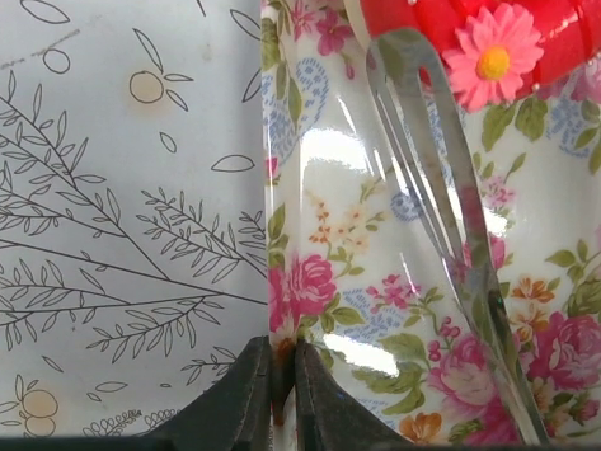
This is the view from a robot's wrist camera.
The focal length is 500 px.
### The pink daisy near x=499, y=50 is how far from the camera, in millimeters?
106 millimeters

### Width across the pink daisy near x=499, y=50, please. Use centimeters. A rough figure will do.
2 centimeters

